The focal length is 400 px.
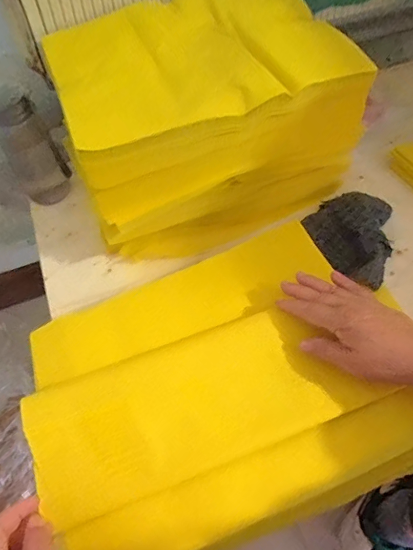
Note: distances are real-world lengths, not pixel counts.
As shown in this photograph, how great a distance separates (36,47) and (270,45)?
0.336 metres

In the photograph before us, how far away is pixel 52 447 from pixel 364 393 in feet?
0.964

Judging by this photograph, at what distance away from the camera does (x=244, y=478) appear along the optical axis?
0.355 m

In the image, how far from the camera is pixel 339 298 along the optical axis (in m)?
0.398

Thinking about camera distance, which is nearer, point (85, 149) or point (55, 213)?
point (85, 149)

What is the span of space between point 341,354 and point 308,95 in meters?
0.286

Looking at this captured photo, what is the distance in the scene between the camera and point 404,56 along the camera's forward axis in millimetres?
918

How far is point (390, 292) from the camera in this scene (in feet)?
1.726

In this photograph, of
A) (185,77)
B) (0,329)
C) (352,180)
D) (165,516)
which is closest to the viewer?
(165,516)

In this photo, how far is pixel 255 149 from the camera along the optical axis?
497 millimetres

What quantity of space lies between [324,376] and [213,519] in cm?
16.2

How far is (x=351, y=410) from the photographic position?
37.5 cm

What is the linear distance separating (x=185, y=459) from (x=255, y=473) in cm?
6.4

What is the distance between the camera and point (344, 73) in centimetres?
45.0

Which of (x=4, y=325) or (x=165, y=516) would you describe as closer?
(x=165, y=516)

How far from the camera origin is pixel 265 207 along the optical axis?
0.597 m

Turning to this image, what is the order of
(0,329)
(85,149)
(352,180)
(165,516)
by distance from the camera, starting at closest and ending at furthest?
(165,516) → (85,149) → (352,180) → (0,329)

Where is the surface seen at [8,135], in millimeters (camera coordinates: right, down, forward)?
(-288, -203, 580)

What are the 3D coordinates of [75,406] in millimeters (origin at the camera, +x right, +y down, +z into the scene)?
(-129, 129, 388)

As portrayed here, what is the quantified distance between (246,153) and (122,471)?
1.237ft

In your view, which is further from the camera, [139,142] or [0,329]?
[0,329]

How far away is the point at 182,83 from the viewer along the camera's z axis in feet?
1.563

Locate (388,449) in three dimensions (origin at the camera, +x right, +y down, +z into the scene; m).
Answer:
(0.163, 0.157, 0.364)
